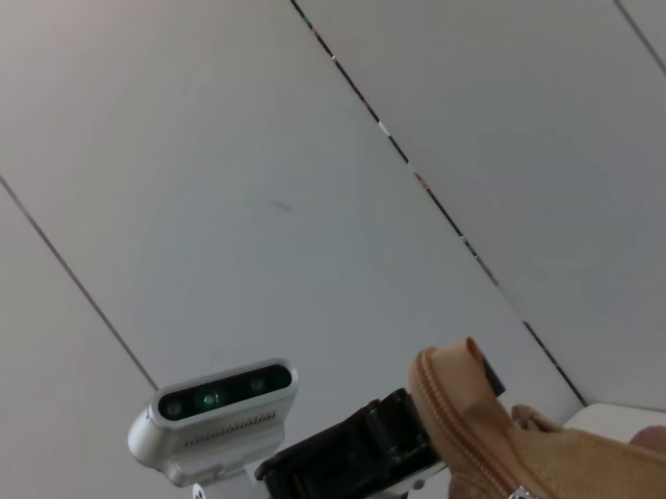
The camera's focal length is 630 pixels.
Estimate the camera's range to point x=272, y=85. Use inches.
Roughly 31 in.
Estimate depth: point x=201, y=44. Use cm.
Maybe 77 cm.
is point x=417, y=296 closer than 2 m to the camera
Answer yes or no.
yes
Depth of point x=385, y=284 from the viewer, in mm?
Roughly 783 mm from the viewpoint.
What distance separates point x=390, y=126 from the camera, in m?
Close to 0.80 m.
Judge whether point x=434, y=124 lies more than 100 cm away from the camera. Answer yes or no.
no
